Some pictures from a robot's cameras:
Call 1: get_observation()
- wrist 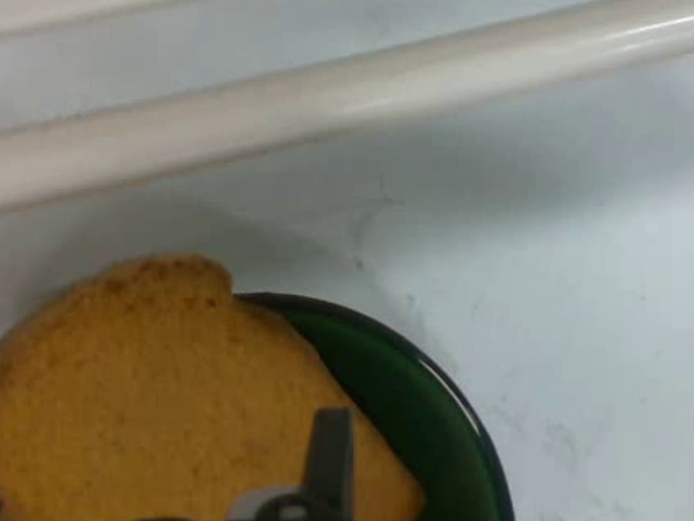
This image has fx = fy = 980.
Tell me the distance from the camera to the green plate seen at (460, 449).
31.7 cm

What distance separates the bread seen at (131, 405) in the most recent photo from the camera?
28.0 cm

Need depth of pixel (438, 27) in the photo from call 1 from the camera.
39.5 cm

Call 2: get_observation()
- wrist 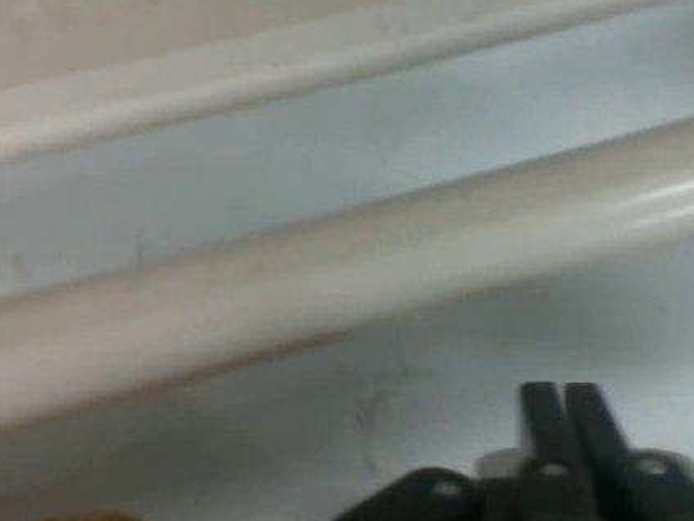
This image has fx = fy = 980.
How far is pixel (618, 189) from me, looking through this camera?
17.1 cm

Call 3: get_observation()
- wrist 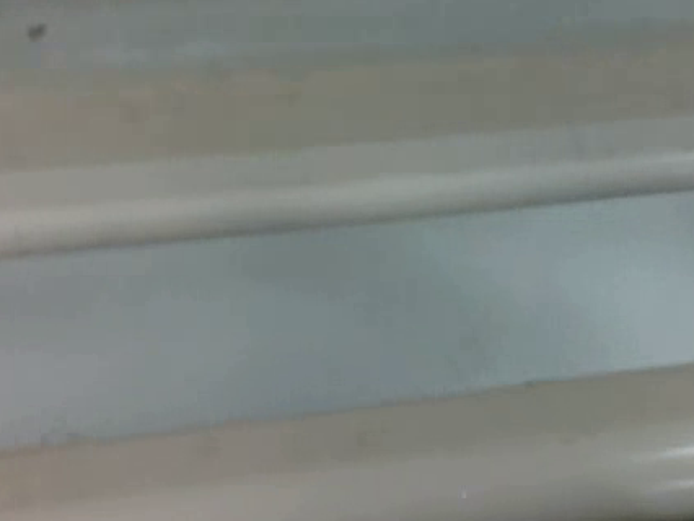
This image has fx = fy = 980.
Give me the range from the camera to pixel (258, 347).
28.7 cm

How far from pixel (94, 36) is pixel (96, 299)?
8.5 cm

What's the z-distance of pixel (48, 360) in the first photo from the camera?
27.7 cm

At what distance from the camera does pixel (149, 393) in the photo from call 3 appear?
28.3 cm

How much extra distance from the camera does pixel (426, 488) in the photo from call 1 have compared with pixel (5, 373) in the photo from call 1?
4.9 cm

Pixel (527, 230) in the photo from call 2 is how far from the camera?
17.1 cm

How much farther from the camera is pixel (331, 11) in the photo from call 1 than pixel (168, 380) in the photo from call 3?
11.1 cm

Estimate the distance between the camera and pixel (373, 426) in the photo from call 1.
32.2 cm

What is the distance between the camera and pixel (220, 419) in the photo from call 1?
28.3 cm

